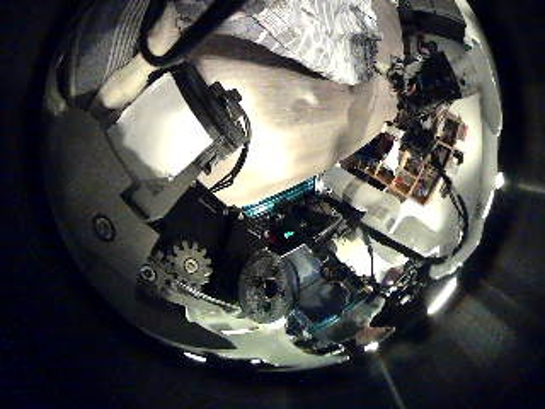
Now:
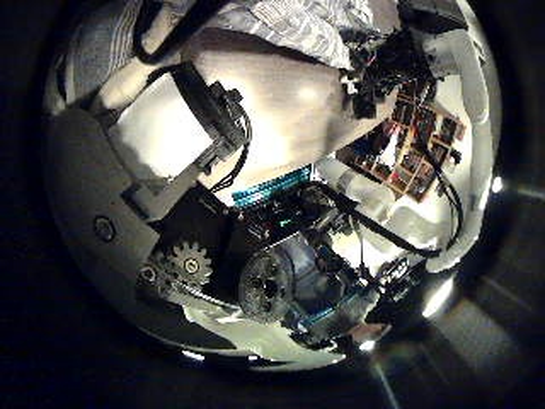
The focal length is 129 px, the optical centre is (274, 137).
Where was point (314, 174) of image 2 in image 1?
[319, 185]
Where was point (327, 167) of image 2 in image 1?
[333, 178]
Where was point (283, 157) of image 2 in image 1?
[288, 170]
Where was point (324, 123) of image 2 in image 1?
[329, 135]
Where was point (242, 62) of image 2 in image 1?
[246, 72]
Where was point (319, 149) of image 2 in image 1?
[324, 160]
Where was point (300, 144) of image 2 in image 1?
[305, 155]
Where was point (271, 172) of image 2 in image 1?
[277, 186]
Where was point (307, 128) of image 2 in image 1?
[312, 140]
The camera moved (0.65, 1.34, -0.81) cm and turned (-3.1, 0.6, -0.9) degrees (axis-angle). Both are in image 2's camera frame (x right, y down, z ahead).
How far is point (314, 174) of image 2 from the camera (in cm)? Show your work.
Match in image 1: (319, 185)
Lens distortion: small
Corrected for the turn = (319, 185) rotated by (3.1, -0.6, 0.9) degrees = (316, 178)
Parallax in y = 178 − 174 = 4 px, too small to triangulate
Depth ≈ 52.7 cm
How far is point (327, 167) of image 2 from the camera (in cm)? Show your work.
Match in image 1: (333, 178)
Lens distortion: small
Corrected for the turn = (333, 178) rotated by (3.1, -0.6, 0.9) degrees = (330, 171)
Parallax in y = 171 − 167 = 4 px, too small to triangulate
Depth ≈ 46.5 cm
